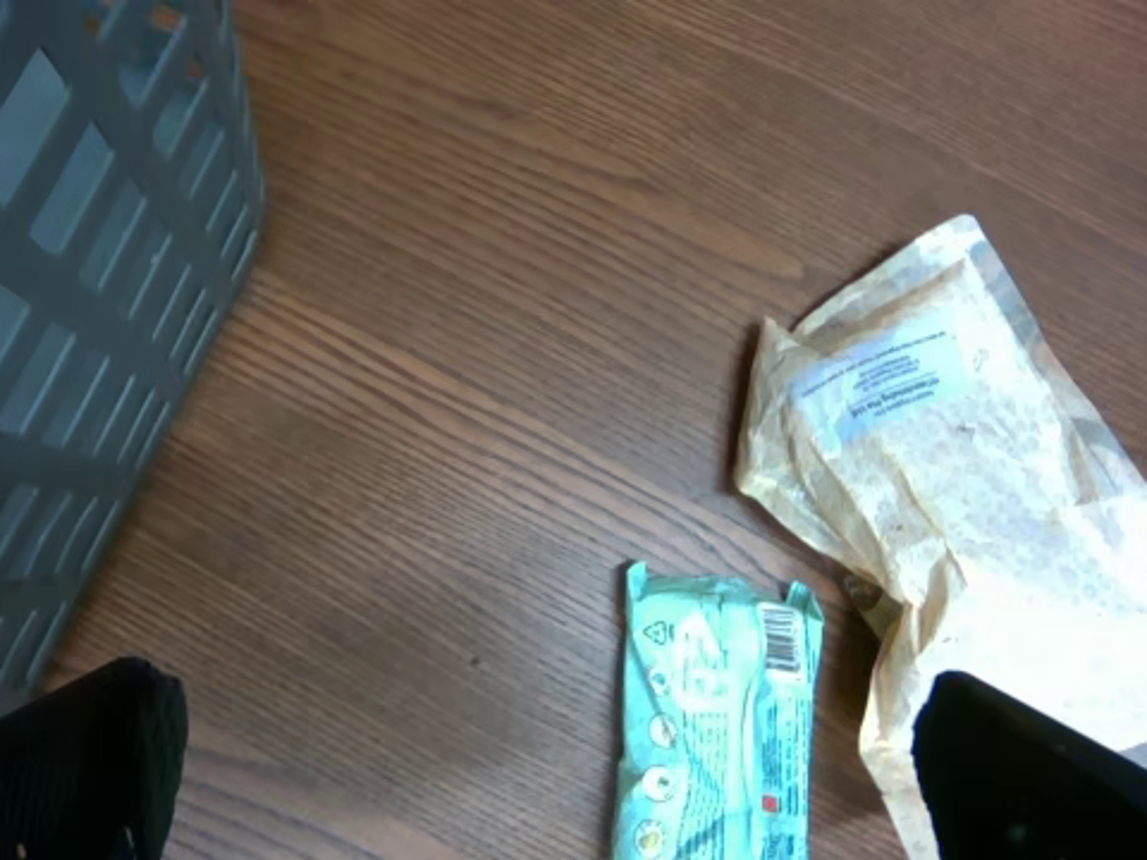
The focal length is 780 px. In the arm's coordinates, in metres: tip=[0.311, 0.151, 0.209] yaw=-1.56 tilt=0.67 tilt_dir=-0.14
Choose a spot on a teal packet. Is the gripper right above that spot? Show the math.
Teal packet: at (720, 660)
Going straight down, the gripper lands at: (470, 627)
Gap right in the picture ≈ 0.094 m
Gap up in the picture ≈ -0.011 m
Picture right, in the arm's axes = (cos(yaw), sin(yaw)) = (cos(-1.56), sin(-1.56)) = (0.011, -1.000)
Picture up, in the arm's axes = (-sin(yaw), cos(yaw)) = (1.000, 0.011)
Move = gap right × picture right + gap up × picture up = 0.094 × (0.011, -1.000) + (-0.011) × (1.000, 0.011) = (-0.010, -0.094) m
New position = tip + move = (0.311, 0.151) + (-0.010, -0.094) = (0.301, 0.057) m
Distance to move = √((-0.010)² + (-0.094)²) = 0.095 m
Lined up (within 0.02 m)? 0.095 ≥ 0.02, so no
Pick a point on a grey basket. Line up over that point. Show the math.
Grey basket: at (20, 170)
Going straight down, the gripper lands at: (470, 627)
Gap right in the picture ≈ -0.090 m
Gap up in the picture ≈ 0.086 m
Picture right, in the arm's axes = (cos(yaw), sin(yaw)) = (cos(-1.56), sin(-1.56)) = (0.011, -1.000)
Picture up, in the arm's axes = (-sin(yaw), cos(yaw)) = (1.000, 0.011)
Move = gap right × picture right + gap up × picture up = -0.090 × (0.011, -1.000) + 0.086 × (1.000, 0.011) = (0.085, 0.091) m
New position = tip + move = (0.311, 0.151) + (0.085, 0.091) = (0.396, 0.242) m
Distance to move = √(0.085² + 0.091²) = 0.125 m
Lined up to begin with (within 0.02 m)? 0.125 ≥ 0.02, so no
